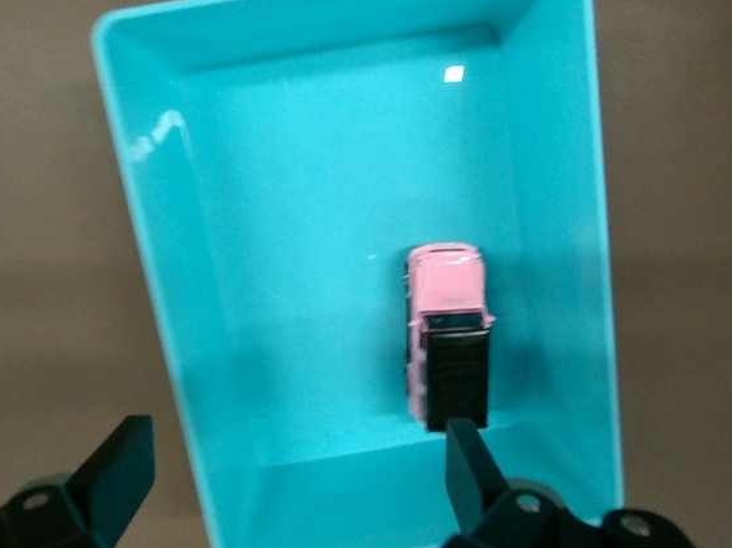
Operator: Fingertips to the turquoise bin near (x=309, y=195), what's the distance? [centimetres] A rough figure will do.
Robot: 17
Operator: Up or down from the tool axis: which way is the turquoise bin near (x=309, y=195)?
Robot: up
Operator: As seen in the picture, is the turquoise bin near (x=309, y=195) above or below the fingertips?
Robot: above
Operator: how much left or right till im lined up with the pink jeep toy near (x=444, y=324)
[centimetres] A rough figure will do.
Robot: 7 to the right
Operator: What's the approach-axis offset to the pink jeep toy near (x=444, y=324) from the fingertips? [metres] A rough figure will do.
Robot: 0.09
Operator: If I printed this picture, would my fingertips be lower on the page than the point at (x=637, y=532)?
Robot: no
